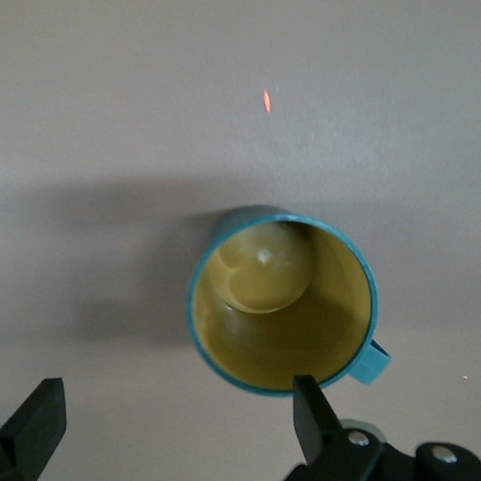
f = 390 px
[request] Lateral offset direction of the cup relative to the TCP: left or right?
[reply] right
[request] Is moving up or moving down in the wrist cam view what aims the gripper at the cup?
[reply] up
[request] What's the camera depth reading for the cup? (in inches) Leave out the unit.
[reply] 10.2
